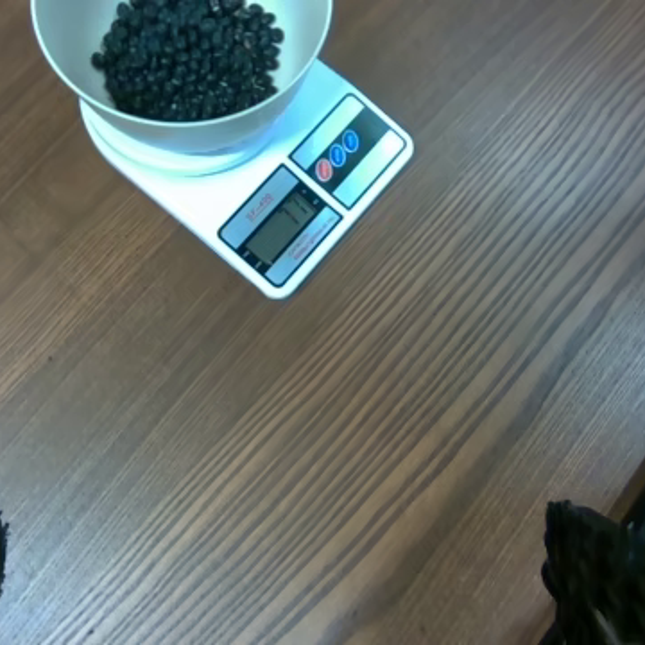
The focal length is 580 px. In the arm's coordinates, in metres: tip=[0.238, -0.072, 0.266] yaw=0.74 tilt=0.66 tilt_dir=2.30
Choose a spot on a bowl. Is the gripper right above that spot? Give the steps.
Bowl: at (232, 128)
Where the gripper would land: (277, 467)
Error right in the picture ≈ -0.028 m
Error up in the picture ≈ 0.185 m
Picture right, in the arm's axes = (cos(yaw), sin(yaw)) = (cos(0.74), sin(0.74)) = (0.738, 0.674)
Picture up, in the arm's axes = (-sin(yaw), cos(yaw)) = (-0.674, 0.738)
Move = error right × picture right + error up × picture up = -0.028 × (0.738, 0.674) + 0.185 × (-0.674, 0.738) = (-0.145, 0.118) m
Target = tip + move = (0.238, -0.072) + (-0.145, 0.118) = (0.093, 0.046) m
Length of the move = √((-0.145)² + 0.118²) = 0.187 m
Lined up (within 0.02 m)? 0.187 ≥ 0.02, so no
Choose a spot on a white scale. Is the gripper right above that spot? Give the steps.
White scale: at (271, 197)
Where the gripper would land: (277, 467)
Error right in the picture ≈ -0.006 m
Error up in the picture ≈ 0.174 m
Picture right, in the arm's axes = (cos(yaw), sin(yaw)) = (cos(0.74), sin(0.74)) = (0.738, 0.674)
Picture up, in the arm's axes = (-sin(yaw), cos(yaw)) = (-0.674, 0.738)
Move = error right × picture right + error up × picture up = -0.006 × (0.738, 0.674) + 0.174 × (-0.674, 0.738) = (-0.122, 0.124) m
Target = tip + move = (0.238, -0.072) + (-0.122, 0.124) = (0.116, 0.052) m
Length of the move = √((-0.122)² + 0.124²) = 0.174 m
Lined up (within 0.02 m)? 0.174 ≥ 0.02, so no
